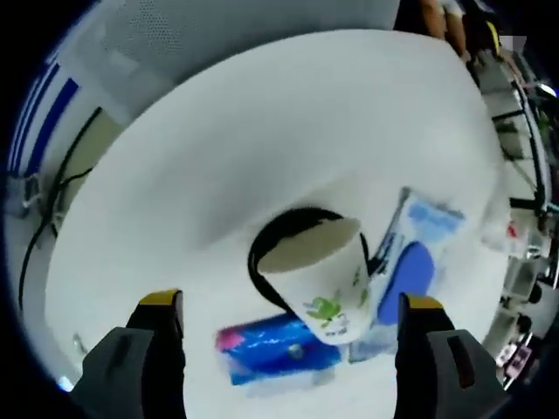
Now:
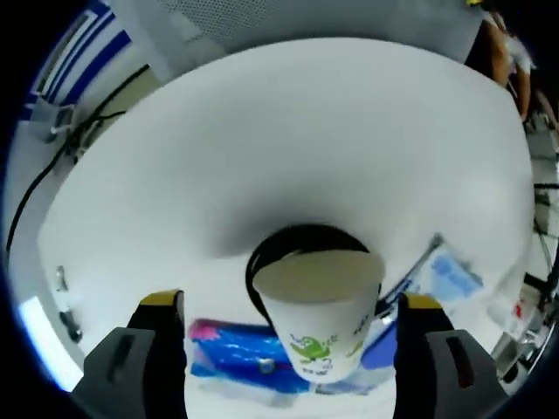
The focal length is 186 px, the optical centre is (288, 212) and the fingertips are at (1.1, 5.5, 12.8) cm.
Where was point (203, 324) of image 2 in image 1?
[226, 333]
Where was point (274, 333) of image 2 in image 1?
[293, 314]
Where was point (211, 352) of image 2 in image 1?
[243, 357]
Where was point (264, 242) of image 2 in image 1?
[255, 240]
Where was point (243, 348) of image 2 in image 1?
[269, 342]
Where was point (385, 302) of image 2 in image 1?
[377, 258]
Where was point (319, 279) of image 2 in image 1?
[310, 249]
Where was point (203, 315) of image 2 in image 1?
[225, 324]
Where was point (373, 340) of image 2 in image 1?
[381, 297]
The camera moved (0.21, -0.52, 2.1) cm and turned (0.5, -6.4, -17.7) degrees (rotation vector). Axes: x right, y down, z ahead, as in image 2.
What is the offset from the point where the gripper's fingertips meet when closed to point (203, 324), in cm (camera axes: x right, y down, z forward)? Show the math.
In image 1: (226, 333)
Lens distortion: too large to triangulate
Estimated depth ≈ 15.4 cm
Right of the camera ≈ -9.0 cm
Down from the camera ≈ 11.8 cm
Offset = (right, down, depth) − fingertips = (-9.0, 11.8, 15.4) − (1.1, 5.5, 12.8) = (-10.1, 6.3, 2.6) cm
Is that point where the fingertips would close? no
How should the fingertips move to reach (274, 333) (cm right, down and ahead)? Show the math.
In image 1: (293, 314)
Lens distortion: too large to triangulate
Estimated depth ≈ 14.8 cm
Right of the camera ≈ -1.3 cm
Down from the camera ≈ 11.4 cm
Offset = (right, down, depth) − fingertips = (-1.3, 11.4, 14.8) − (1.1, 5.5, 12.8) = (-2.4, 5.9, 2.0) cm
Is that point where the fingertips would close? no
